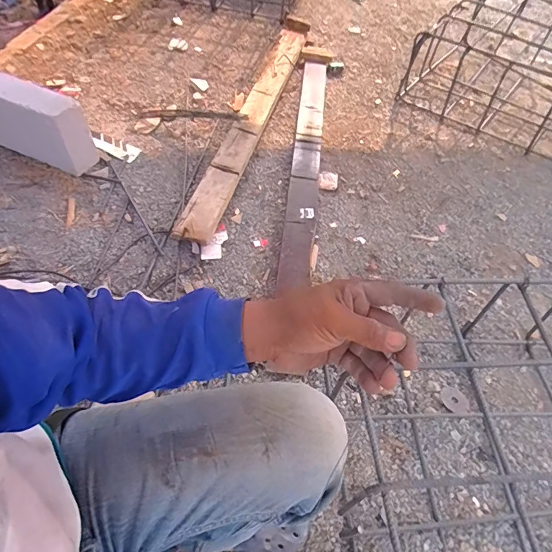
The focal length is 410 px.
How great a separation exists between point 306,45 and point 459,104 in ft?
2.39

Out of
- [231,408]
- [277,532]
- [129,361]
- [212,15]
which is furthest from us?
[212,15]

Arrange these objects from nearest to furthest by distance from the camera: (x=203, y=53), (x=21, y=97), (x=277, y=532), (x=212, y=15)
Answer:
1. (x=277, y=532)
2. (x=21, y=97)
3. (x=203, y=53)
4. (x=212, y=15)

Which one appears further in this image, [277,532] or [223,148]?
[223,148]

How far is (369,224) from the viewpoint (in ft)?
4.04

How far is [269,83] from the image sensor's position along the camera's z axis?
1.56 m

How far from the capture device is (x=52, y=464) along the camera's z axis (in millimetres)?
388

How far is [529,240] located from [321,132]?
0.76 metres

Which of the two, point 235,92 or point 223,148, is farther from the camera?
point 235,92

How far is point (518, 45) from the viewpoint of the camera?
1.94 m

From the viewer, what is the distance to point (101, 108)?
1.42m

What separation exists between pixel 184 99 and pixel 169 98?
5.8 centimetres

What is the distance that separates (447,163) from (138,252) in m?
1.10

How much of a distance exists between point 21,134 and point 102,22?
1046 millimetres

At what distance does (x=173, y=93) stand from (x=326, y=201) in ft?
2.58

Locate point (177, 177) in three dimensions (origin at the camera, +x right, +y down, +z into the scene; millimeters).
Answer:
(-307, -307, 1265)

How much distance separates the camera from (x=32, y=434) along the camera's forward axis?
38.9cm

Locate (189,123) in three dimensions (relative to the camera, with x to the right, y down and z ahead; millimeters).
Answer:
(-303, -534, 1424)

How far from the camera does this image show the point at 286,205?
1236 mm

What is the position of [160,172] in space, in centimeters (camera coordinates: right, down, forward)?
(-36.4, -32.5, 127.8)

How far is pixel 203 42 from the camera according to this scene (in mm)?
1881

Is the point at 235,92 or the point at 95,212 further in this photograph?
the point at 235,92

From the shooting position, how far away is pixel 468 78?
182.3 cm
